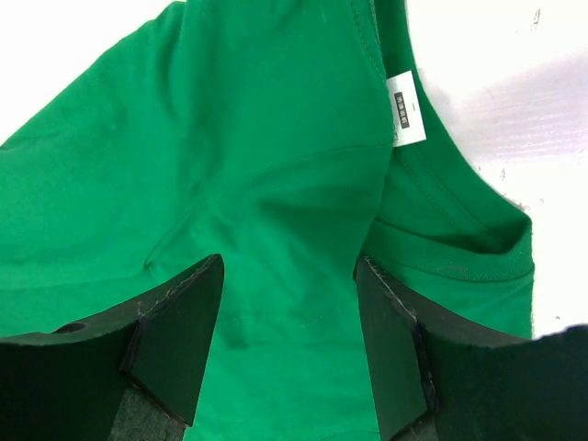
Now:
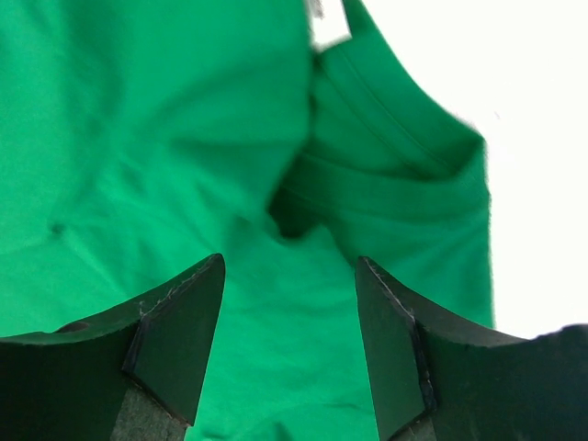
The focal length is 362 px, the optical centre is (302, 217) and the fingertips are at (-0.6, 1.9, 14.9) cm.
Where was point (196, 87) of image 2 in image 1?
[289, 164]
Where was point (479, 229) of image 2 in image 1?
[522, 292]
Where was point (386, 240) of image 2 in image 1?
[439, 294]
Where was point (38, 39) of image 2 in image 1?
[168, 126]
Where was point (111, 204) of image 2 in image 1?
[199, 248]
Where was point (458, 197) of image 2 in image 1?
[507, 265]
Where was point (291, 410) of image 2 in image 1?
[340, 434]
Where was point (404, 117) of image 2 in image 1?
[464, 198]
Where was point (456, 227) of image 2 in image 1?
[503, 289]
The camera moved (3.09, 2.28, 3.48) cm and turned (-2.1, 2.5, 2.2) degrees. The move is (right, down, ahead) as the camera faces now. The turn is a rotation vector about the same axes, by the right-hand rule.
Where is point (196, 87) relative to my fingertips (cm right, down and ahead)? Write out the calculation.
In image 1: (289, 164)
Lens distortion: small
Without the rotation = (289, 164) rotated by (2.1, -2.5, -2.2) degrees = (271, 151)
Shift in x = 271 − 196 = 75 px
Pixels from centre = 271 − 302 = -31 px
Depth = (focal length × move right − pixels from centre × move ahead) ÷ shift = (362 × 3.09 − (-31) × 3.48) ÷ 75 = (1118.58 − (-107.88)) ÷ 75 = 1226.46 ÷ 75 = 16.4 cm
Right of the camera = (x − centre x) × depth ÷ focal length = (196 − 302) × 16.4 ÷ 362 = -4.8 cm
Down from the camera = (y − centre y) × depth ÷ focal length = (87 − 217) × 16.4 ÷ 362 = -5.9 cm
From the fingertips = (right, down, depth) − fingertips = (-4.8, -5.9, 16.4) − (-0.6, 1.9, 14.9) = (-4.2, -7.8, 1.5) cm
Would the fingertips close on that exact spot? no
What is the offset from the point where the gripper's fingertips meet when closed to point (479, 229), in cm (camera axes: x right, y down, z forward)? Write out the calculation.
In image 1: (522, 292)
Lens distortion: small
Without the rotation = (522, 292) rotated by (2.1, -2.5, -2.2) degrees = (502, 269)
Shift in y = 269 − 229 = 40 px
Pixels from centre = 269 − 217 = 52 px
Depth = (focal length × move down − pixels from centre × move ahead) ÷ shift = (362 × 2.28 − 52 × 3.48) ÷ 40 = (825.36 − 180.96) ÷ 40 = 644.4 ÷ 40 = 16.1 cm
Right of the camera = (x − centre x) × depth ÷ focal length = (479 − 302) × 16.1 ÷ 362 = 7.9 cm
Down from the camera = (y − centre y) × depth ÷ focal length = (229 − 217) × 16.1 ÷ 362 = 0.5 cm
From the fingertips = (right, down, depth) − fingertips = (7.9, 0.5, 16.1) − (-0.6, 1.9, 14.9) = (8.5, -1.4, 1.2) cm
Would the fingertips close on that exact spot? no
